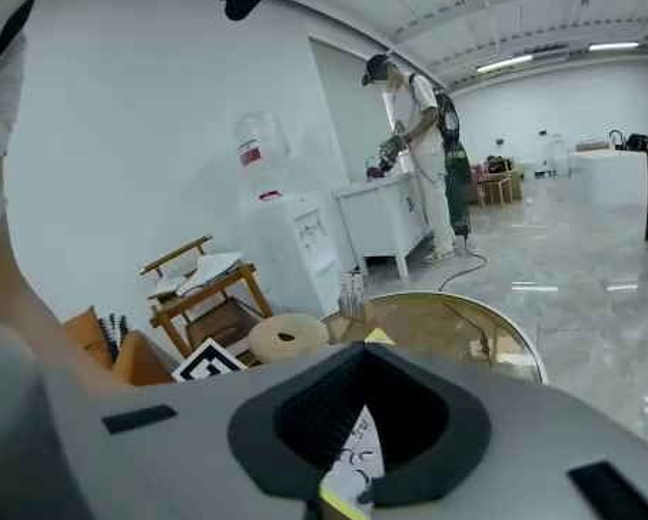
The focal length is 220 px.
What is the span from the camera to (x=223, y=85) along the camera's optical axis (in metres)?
1.181

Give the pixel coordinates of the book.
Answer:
(351,457)

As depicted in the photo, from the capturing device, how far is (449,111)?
4.046 ft

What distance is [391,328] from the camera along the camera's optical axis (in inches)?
21.53

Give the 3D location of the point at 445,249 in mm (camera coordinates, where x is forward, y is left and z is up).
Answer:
(1692, -1054, 74)

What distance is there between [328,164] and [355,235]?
2.237ft

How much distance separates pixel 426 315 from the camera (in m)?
0.534

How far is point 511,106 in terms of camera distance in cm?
308.8

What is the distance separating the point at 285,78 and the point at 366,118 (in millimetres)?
1344

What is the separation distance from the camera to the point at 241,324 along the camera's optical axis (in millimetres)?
789

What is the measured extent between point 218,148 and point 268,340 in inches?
49.29

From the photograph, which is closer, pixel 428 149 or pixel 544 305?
pixel 544 305

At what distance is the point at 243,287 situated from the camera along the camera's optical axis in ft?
4.353

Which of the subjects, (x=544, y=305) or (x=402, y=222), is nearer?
(x=544, y=305)

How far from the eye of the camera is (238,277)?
583 millimetres

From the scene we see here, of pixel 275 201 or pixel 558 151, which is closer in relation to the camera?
pixel 275 201

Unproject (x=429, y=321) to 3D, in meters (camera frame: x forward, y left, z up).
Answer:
(0.513, -0.270, -0.167)

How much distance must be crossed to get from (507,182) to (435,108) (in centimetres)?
241.2
